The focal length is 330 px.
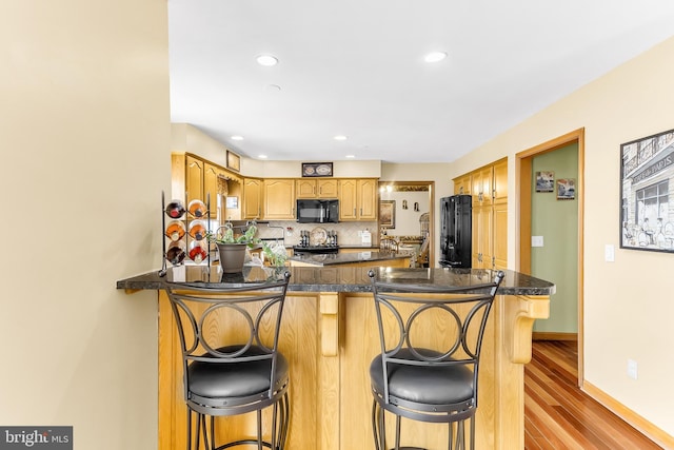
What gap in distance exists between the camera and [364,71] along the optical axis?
2512 mm

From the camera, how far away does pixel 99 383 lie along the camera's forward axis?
4.24 ft

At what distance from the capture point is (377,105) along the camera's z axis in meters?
3.25

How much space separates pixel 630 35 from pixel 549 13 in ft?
2.16

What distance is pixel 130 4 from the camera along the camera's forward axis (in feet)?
4.89

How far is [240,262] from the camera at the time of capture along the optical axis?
5.68 ft

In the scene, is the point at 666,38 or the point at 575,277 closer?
the point at 666,38

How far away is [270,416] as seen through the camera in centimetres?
168

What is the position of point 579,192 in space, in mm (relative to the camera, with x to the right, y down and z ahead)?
(2090, -281, 2855)

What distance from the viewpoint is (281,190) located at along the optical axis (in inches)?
235

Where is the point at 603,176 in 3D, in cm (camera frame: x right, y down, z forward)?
(208, -38, 258)

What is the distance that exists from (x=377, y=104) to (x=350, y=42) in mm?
1154

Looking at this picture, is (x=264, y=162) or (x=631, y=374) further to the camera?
(x=264, y=162)

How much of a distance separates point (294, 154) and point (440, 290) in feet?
15.1

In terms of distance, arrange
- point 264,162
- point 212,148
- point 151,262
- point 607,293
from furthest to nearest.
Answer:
point 264,162, point 212,148, point 607,293, point 151,262

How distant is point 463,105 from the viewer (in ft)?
10.6

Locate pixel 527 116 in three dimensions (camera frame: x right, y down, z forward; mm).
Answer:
(2030, -1158, 3541)

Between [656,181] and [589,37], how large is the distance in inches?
39.7

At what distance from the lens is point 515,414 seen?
1.62 meters

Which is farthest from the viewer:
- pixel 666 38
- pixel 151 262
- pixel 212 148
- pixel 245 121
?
pixel 212 148

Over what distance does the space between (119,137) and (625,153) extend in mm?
3128

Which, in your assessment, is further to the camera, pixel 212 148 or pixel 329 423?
pixel 212 148

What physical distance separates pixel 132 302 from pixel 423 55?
89.5 inches
